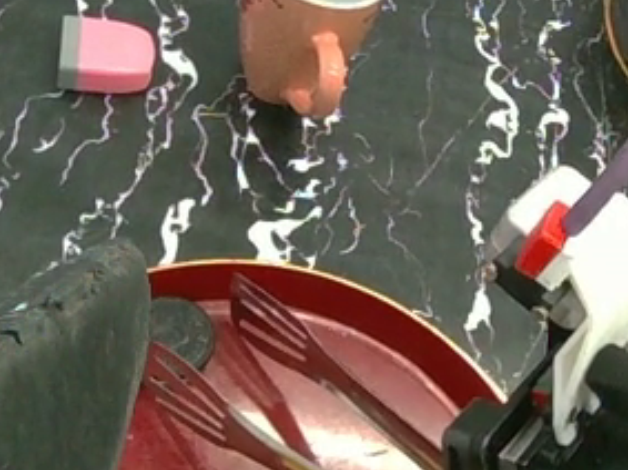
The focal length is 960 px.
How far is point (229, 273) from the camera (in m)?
0.49
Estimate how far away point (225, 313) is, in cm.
49.3
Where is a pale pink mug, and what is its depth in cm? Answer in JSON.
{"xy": [309, 5], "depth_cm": 51.8}
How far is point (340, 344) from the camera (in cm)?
50.7
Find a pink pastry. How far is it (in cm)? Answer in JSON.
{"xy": [105, 56], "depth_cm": 55.1}
